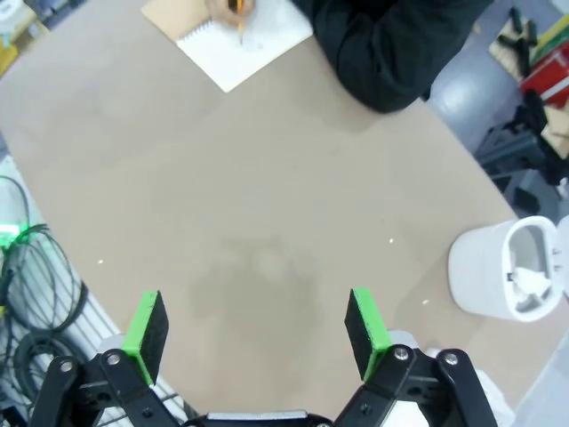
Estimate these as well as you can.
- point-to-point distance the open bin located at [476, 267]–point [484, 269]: 0.021 m.
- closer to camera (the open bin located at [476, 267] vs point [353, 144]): The open bin located at [476, 267].
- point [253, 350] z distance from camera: 0.418 m.
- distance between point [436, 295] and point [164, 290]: 0.399 m.
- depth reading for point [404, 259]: 0.449 m.
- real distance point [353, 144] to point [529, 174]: 1.031 m.
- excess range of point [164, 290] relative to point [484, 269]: 0.064 m.
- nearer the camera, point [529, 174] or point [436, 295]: Point [436, 295].
